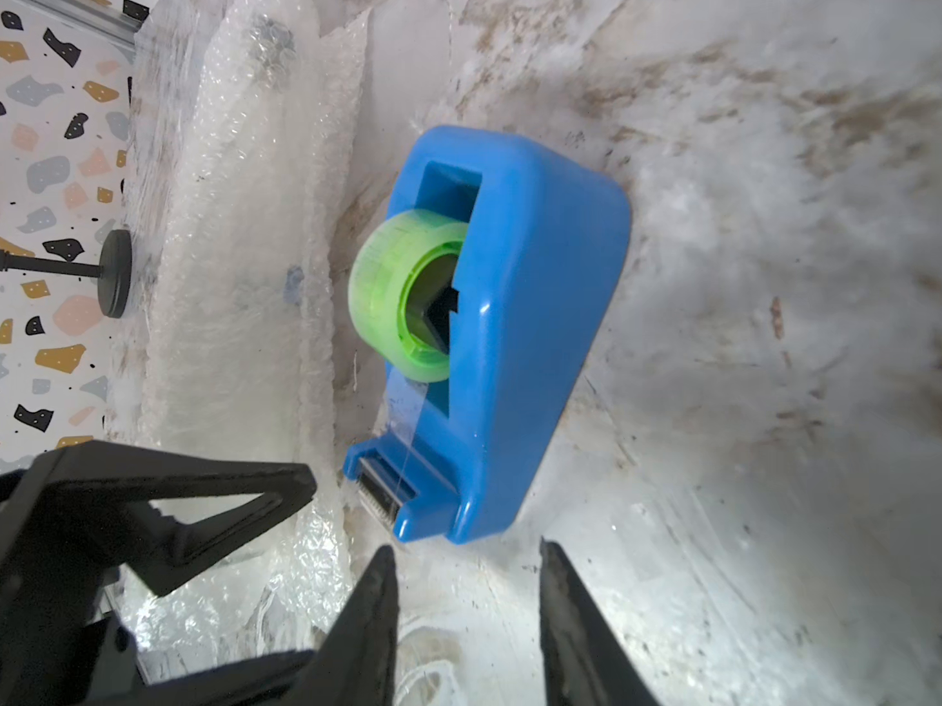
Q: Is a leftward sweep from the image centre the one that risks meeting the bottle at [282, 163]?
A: Yes
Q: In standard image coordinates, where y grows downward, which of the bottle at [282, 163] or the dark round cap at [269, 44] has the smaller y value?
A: The dark round cap
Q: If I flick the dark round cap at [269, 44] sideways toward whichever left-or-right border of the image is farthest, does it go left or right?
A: Right
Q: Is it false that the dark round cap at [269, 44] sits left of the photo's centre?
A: No
